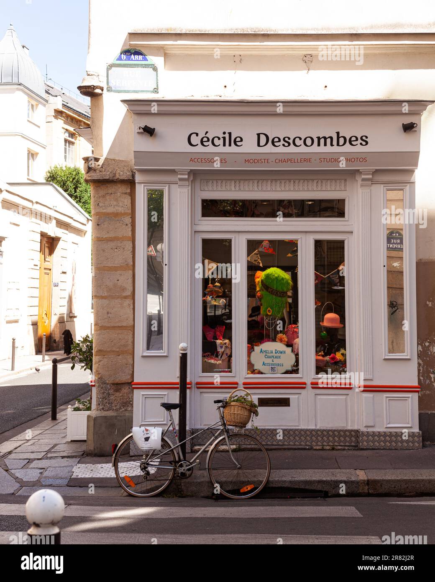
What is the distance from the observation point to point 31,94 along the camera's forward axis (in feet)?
108

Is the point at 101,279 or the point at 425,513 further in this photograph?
the point at 101,279

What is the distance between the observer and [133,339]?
770cm

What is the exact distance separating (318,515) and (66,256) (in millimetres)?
25048

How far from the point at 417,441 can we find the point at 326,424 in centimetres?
115

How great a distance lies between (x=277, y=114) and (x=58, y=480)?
204 inches

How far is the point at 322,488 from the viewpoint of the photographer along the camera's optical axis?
6.16 m

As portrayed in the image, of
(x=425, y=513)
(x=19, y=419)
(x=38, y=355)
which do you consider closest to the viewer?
(x=425, y=513)

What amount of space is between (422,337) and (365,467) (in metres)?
2.13

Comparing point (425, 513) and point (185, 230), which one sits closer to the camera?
point (425, 513)

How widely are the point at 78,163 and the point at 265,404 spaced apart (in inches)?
1599

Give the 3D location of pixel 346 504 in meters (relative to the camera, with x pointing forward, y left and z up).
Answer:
(5.75, -1.27, -2.11)

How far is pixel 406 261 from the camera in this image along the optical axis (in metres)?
7.54

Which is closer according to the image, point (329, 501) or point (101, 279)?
point (329, 501)

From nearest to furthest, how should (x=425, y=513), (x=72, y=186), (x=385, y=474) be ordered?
(x=425, y=513) < (x=385, y=474) < (x=72, y=186)

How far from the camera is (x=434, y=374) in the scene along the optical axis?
7.75 metres

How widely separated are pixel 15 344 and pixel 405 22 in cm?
1571

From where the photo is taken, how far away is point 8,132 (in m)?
31.5

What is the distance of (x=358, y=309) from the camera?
25.0ft

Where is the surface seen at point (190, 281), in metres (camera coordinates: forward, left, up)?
(7.70, 0.36, 0.12)

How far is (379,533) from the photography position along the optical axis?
4723 millimetres

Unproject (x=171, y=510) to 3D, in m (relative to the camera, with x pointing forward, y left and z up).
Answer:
(5.54, 0.44, -2.09)

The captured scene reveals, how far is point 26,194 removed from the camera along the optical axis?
24.5 metres
